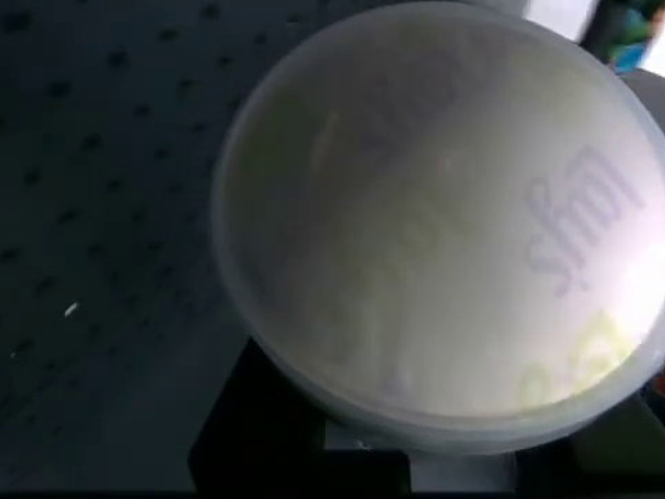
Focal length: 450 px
**Let me know the depth of the spot at (154, 132). [cm]**
23.6 cm

**I want to know how far the spot at (57, 275) is from the camera. [cm]**
23.7 cm

**Distance from the spot at (114, 319) to the spot at (57, 275), in cm?**
5.2 cm

**Is the spot at (114, 319) set back farther from the camera than the spot at (197, 46)?**
yes

**What depth would a depth sensor at the camera report for the spot at (191, 326), in cm?**
33.2 cm

**Tell me the distance from the camera to the spot at (189, 320). [cm]**
33.0 cm

**What's the camera's distance to the spot at (111, 437), in cm?**
29.1 cm

